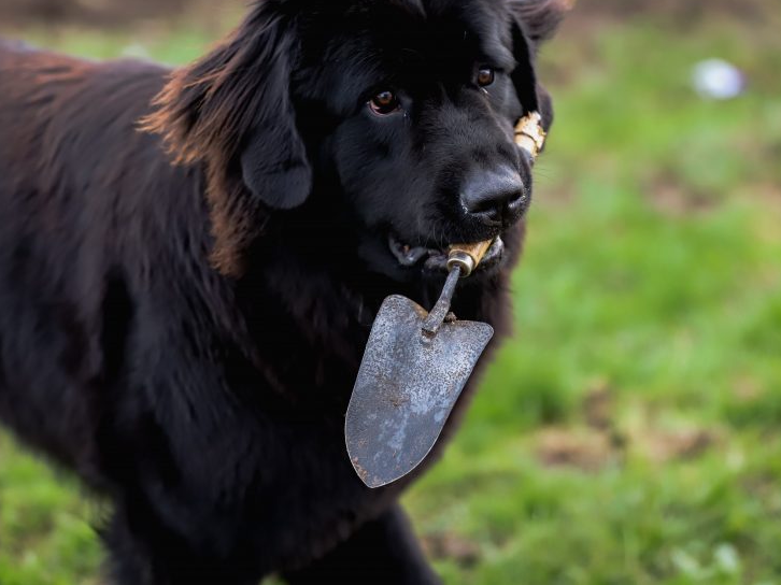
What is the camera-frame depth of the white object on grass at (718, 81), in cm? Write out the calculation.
Edge pixels: (692, 78), (744, 79)
Real size across the view ≈ 27.7 cm
Size in the image = √((744 − 692)² + (79 − 78)²) = 52 px
Focal length ≈ 1170 px
Depth = focal length × real size / size in the image = 1170 × 27.7 / 52 = 623.2 cm
